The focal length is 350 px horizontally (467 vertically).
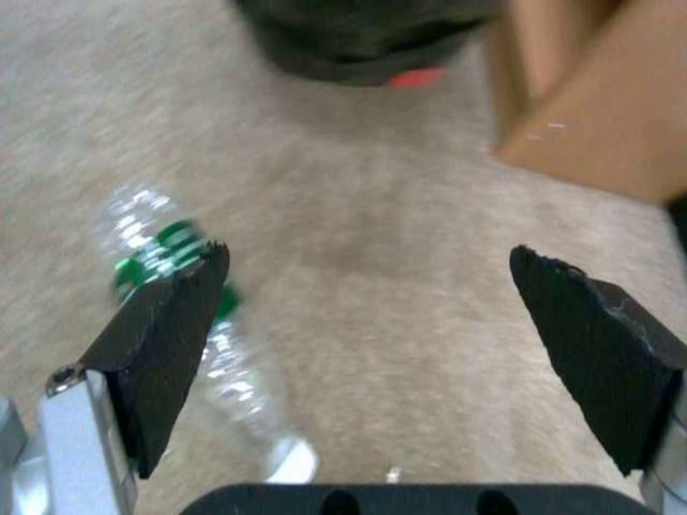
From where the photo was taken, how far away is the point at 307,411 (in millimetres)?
282

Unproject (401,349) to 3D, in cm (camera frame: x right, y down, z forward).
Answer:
(5.4, 6.3, 32.9)

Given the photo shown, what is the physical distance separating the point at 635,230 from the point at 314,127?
1.639 ft

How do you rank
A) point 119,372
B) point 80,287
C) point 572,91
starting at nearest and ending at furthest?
1. point 119,372
2. point 80,287
3. point 572,91

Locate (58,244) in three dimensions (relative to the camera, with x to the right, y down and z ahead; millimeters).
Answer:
(-209, -9, 255)

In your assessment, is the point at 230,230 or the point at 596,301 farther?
the point at 230,230

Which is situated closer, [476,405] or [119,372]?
[119,372]

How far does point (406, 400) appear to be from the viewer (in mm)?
316

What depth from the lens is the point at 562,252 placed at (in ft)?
1.48

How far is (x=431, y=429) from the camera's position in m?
0.32

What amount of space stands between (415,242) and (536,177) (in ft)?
0.75

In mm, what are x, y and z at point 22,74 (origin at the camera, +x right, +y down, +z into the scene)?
(-257, -112, 280)

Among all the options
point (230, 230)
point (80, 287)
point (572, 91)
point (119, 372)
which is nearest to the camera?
point (119, 372)

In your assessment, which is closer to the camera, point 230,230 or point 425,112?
point 230,230

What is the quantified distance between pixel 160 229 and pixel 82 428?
0.25 metres

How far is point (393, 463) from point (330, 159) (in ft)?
0.74

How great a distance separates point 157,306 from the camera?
84 mm

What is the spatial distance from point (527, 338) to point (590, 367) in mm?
334

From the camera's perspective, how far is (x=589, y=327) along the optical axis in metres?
0.09

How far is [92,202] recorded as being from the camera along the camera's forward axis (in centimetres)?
27.1

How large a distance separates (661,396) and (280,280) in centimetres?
26.4

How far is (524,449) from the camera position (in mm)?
345

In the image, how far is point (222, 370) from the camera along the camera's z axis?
0.27 metres
